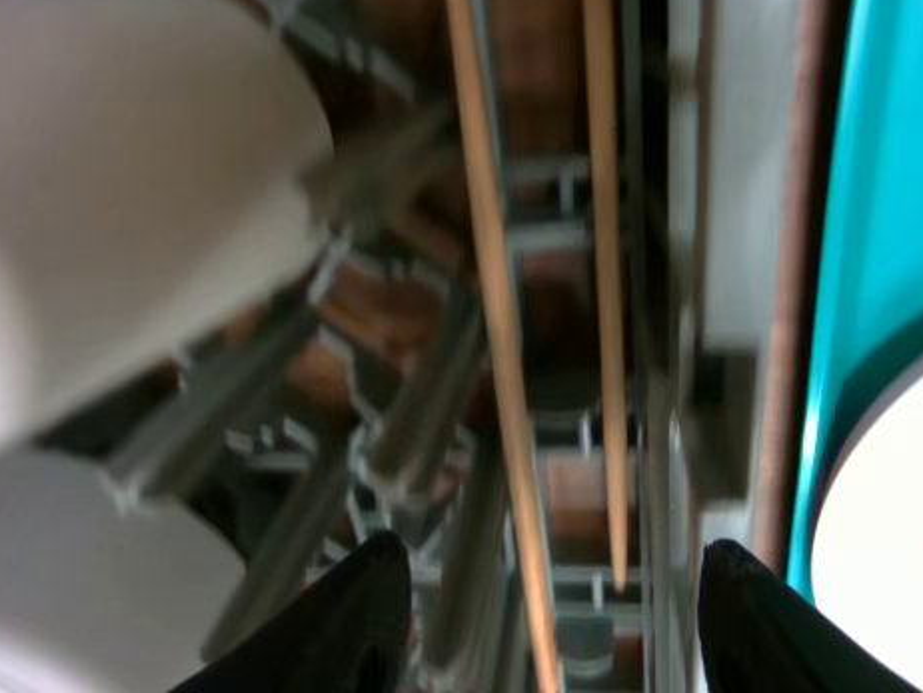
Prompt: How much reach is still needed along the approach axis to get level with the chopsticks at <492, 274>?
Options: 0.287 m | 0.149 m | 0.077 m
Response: 0.077 m

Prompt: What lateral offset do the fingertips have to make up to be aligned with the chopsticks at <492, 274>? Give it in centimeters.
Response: left: 1.5 cm

